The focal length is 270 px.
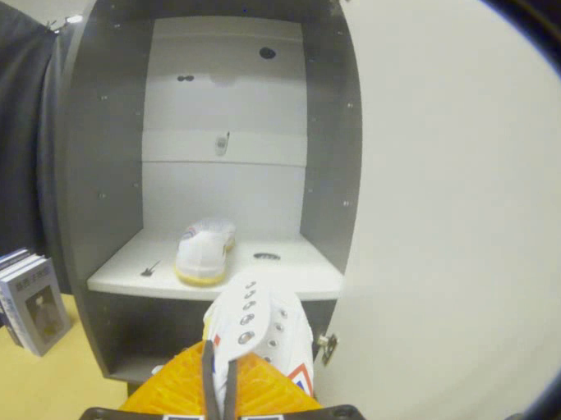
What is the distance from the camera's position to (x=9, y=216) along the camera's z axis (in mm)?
457

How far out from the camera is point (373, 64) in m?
0.28

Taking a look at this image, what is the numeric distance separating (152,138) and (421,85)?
20.07 inches

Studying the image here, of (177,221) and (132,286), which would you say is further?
(177,221)

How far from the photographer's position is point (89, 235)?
28.2 cm

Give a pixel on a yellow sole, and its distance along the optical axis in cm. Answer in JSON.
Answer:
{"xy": [201, 281], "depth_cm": 29.3}

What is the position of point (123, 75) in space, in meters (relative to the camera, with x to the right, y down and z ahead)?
(-0.247, -0.279, 0.350)

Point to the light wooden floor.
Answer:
(18, 399)

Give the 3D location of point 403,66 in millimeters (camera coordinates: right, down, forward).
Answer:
(141, -176, 224)

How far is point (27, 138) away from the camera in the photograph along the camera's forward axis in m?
0.49

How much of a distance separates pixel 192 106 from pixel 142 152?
0.16 m

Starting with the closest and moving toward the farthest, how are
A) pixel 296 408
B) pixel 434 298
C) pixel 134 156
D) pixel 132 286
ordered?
1. pixel 296 408
2. pixel 434 298
3. pixel 132 286
4. pixel 134 156

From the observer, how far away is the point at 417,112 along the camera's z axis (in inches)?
8.68

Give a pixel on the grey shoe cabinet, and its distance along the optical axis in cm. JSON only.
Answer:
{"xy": [100, 143], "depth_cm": 30.6}

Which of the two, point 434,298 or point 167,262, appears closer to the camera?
point 434,298

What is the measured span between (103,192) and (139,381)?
1.107 ft

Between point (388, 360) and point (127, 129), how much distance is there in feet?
1.80

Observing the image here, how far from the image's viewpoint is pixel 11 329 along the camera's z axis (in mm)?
272

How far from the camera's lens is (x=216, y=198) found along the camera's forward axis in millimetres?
565

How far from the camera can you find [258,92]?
1.772ft
